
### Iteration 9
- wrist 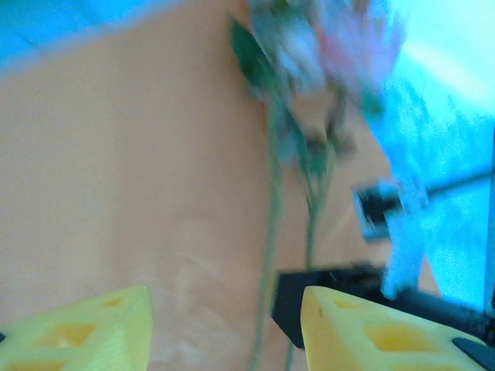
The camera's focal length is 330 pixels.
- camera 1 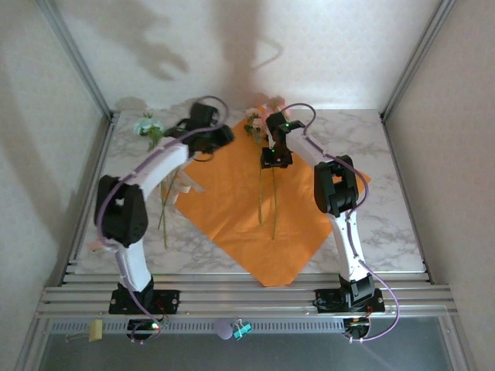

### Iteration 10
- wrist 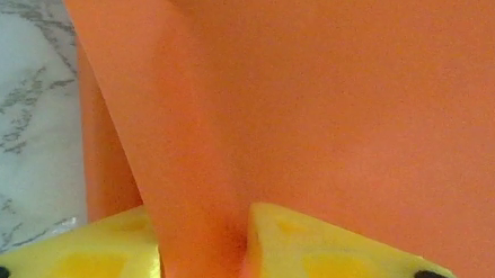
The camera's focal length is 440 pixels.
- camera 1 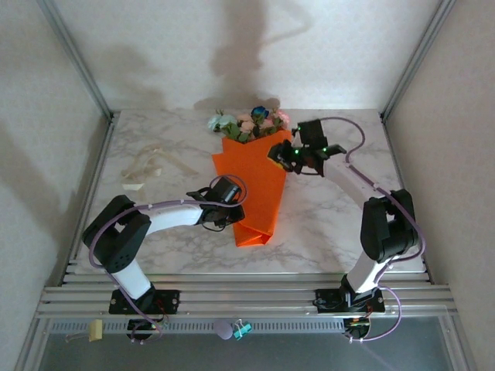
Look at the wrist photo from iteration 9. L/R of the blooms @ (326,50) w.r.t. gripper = right
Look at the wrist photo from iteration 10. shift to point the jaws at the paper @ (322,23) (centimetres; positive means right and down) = 2.6, -3.4
